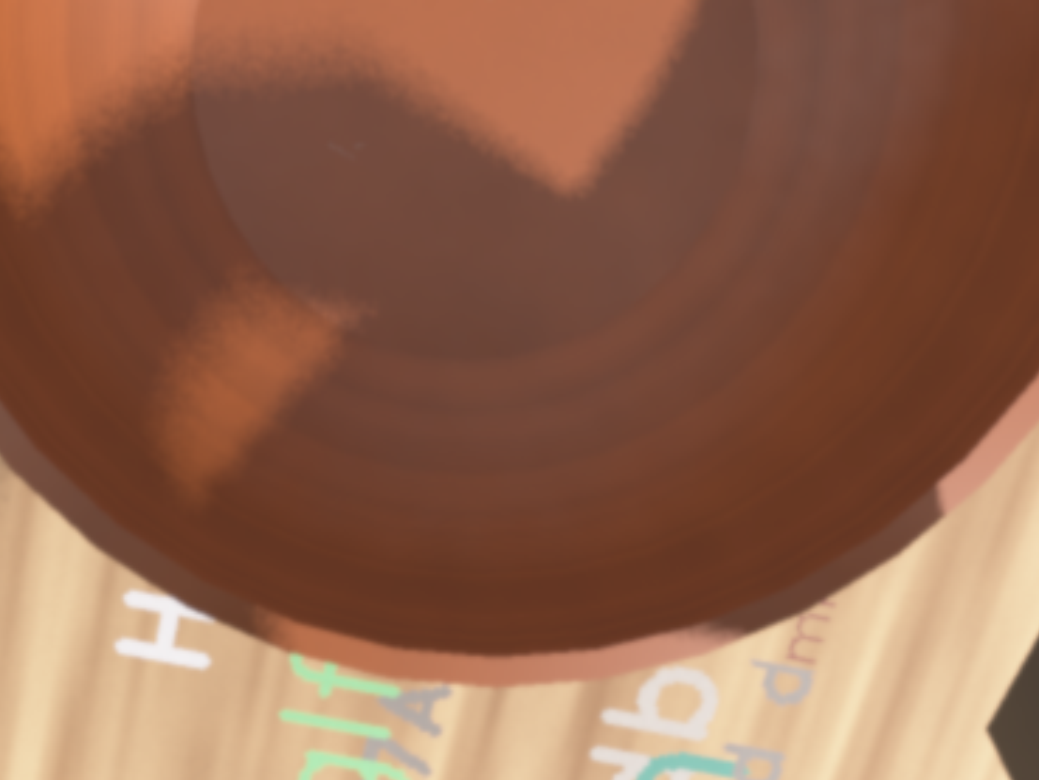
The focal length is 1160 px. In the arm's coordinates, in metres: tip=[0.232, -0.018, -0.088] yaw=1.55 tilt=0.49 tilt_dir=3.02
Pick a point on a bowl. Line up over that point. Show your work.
Bowl: pixel (511, 206)
Spot straight below the gripper: (385, 660)
Offset right in the picture ≈ 0.017 m
Offset up in the picture ≈ 0.040 m
Picture right, in the arm's axes = (cos(yaw), sin(yaw)) = (cos(1.55), sin(1.55)) = (0.021, 1.000)
Picture up, in the arm's axes = (-sin(yaw), cos(yaw)) = (-1.000, 0.021)
Move = offset right × picture right + offset up × picture up = 0.017 × (0.021, 1.000) + 0.040 × (-1.000, 0.021) = (-0.040, 0.018) m
Target = tip + move = (0.232, -0.018) + (-0.040, 0.018) = (0.192, 0.000) m
Distance to move = √((-0.040)² + 0.018²) = 0.044 m
Lined up before the move (within 0.02 m)? 0.044 ≥ 0.02, so no
